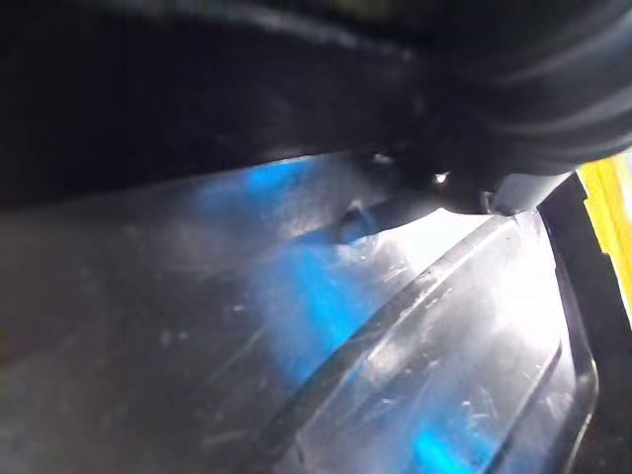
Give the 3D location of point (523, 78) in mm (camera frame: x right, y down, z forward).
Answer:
(30, -27, 47)

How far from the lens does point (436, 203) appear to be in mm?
99

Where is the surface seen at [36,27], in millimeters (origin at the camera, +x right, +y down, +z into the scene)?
(-61, -49, 64)

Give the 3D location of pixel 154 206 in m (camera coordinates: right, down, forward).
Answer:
(-0.033, -0.009, 0.060)

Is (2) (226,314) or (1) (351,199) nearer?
(2) (226,314)

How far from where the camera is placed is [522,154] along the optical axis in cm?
6.1

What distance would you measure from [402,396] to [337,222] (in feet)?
0.157

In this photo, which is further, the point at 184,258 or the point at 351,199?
the point at 351,199

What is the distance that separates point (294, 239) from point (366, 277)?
0.023 m

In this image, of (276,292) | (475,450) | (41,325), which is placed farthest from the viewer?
(475,450)

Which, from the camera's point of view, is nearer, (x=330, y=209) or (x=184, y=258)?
(x=184, y=258)

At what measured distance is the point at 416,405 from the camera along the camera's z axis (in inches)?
3.18

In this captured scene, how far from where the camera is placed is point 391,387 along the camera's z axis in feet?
0.255

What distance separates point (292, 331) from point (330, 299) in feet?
0.041

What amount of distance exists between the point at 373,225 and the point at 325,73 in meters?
0.042

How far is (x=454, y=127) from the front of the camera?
0.214 ft

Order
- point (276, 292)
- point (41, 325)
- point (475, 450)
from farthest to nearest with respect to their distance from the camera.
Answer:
1. point (475, 450)
2. point (276, 292)
3. point (41, 325)

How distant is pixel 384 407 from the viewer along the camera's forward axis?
7.5 centimetres

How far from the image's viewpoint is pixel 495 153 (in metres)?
0.066

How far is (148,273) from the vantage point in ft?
0.188

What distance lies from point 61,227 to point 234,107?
0.037 m

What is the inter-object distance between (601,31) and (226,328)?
0.077m

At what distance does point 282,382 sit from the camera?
64 millimetres
